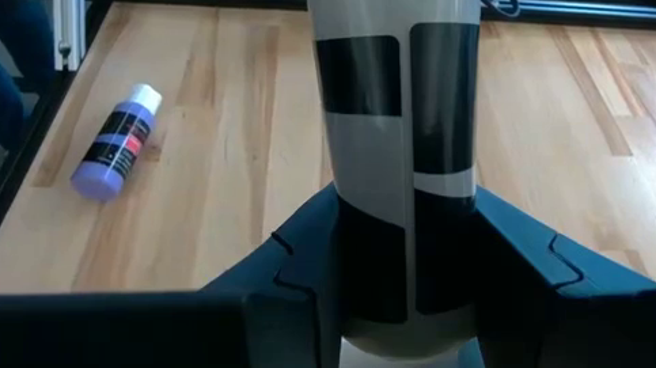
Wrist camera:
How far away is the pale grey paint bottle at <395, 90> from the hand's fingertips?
4.2 cm.
